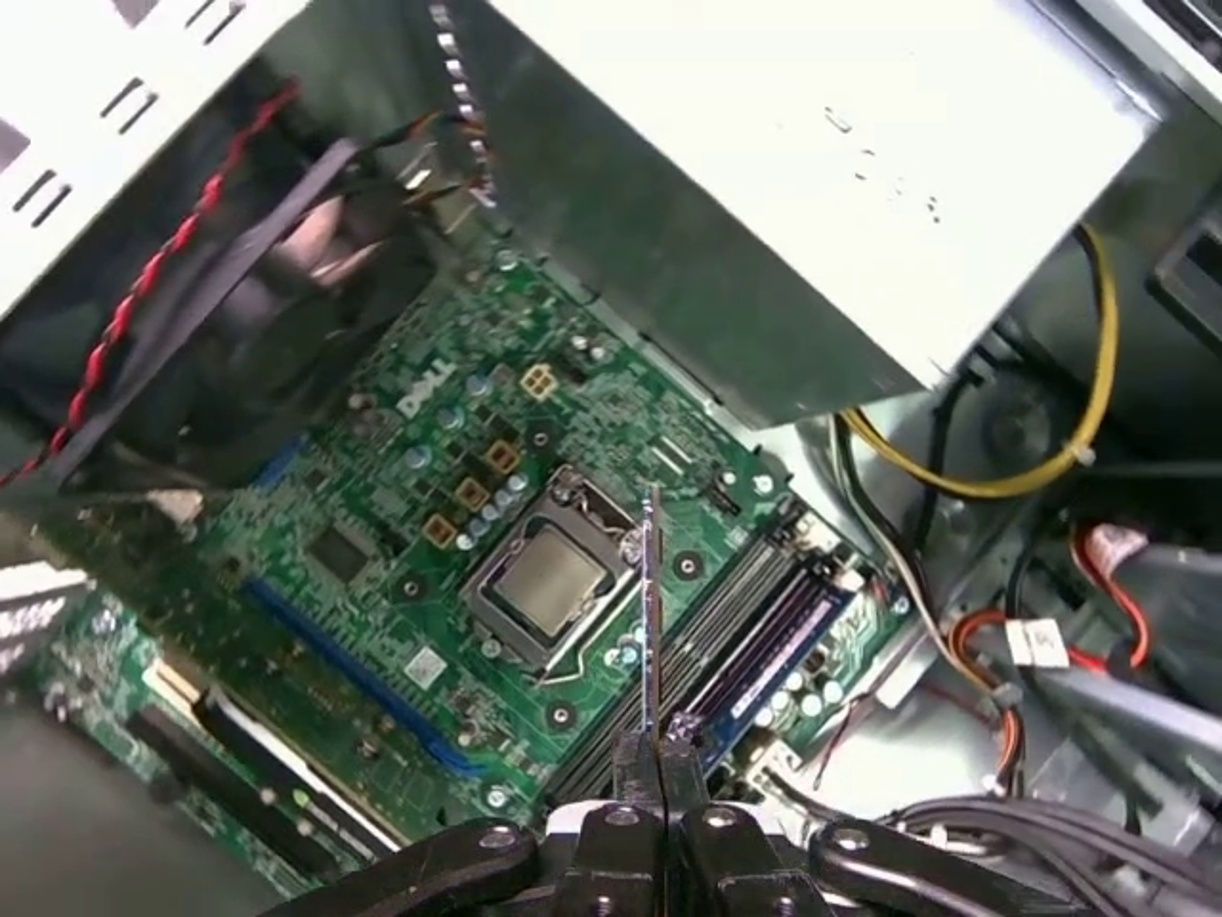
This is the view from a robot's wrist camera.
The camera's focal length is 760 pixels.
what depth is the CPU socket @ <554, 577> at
around 11.3 inches
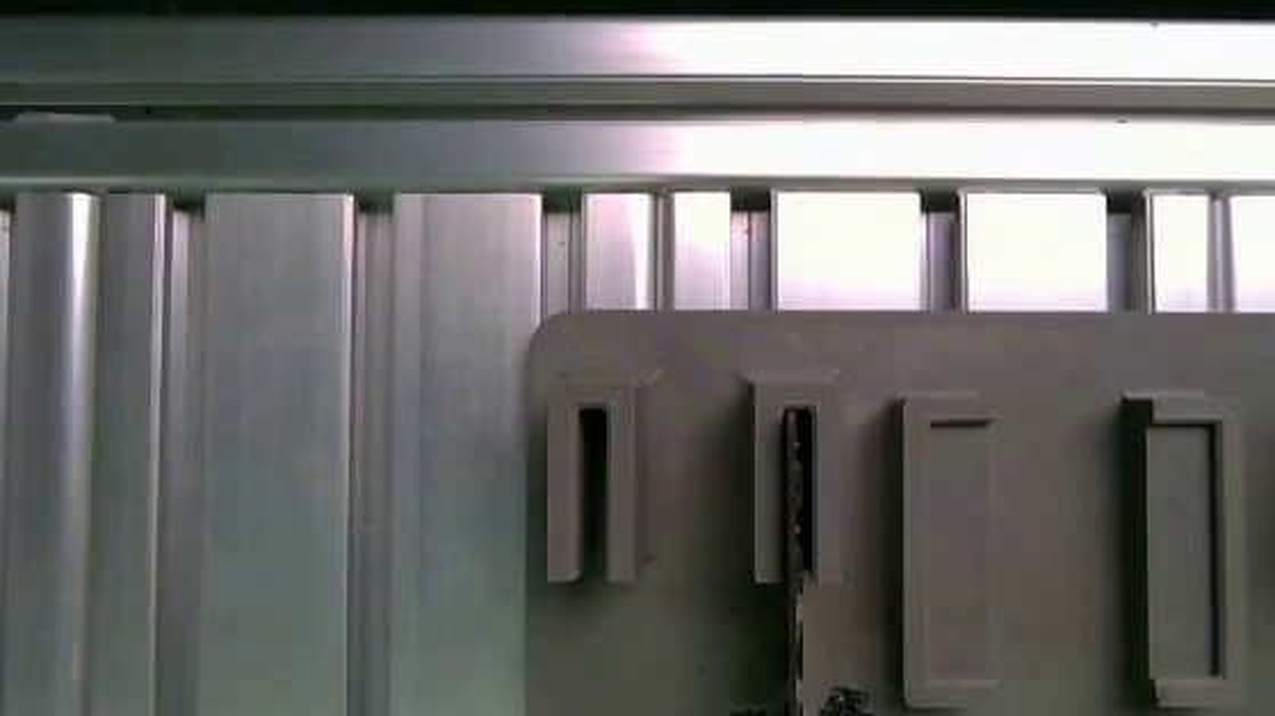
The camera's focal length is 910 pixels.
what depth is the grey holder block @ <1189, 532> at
around 6.8 inches
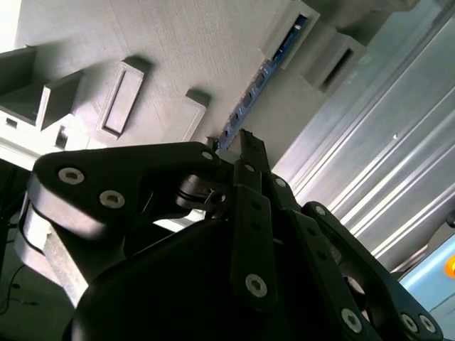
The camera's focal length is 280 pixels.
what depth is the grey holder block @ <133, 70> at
around 7.3 inches
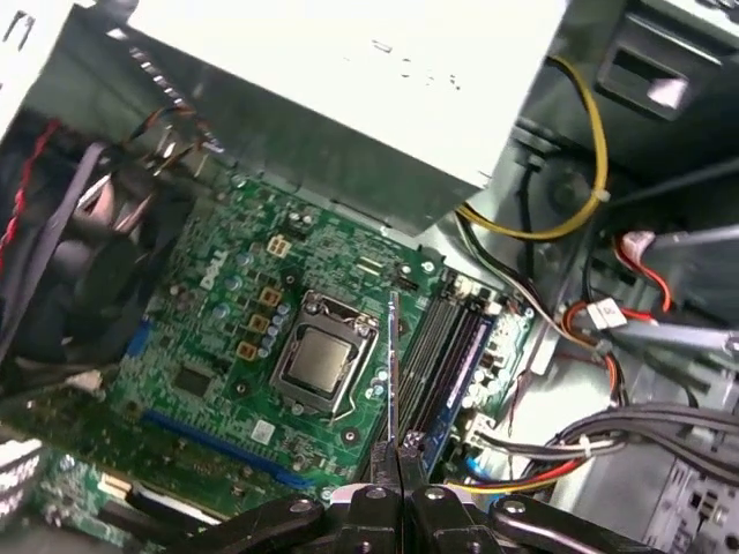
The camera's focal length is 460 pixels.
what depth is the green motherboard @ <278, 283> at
around 11.4 inches
